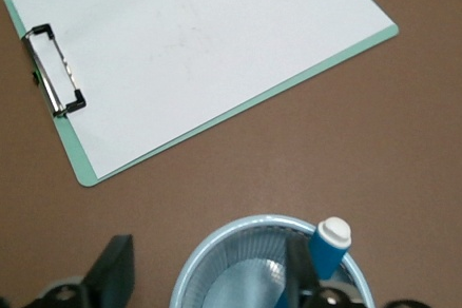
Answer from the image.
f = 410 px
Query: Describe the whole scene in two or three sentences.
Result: A light green clipboard with a metal and black clip holds blank white paper at the top of a plain brown surface. Below it is a round, ribbed, light blue container, with a blue object with a white end at its right side. Black gripper parts reach in from the bottom edge, partly covering the container.
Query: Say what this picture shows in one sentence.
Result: A robot gripper is over a brown surface that holds a clipboard with white paper and a light blue container with a blue, white-ended object at its rim.
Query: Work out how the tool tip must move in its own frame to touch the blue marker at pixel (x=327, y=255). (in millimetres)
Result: It's 45 mm to the right, 3 mm up and 6 mm back.
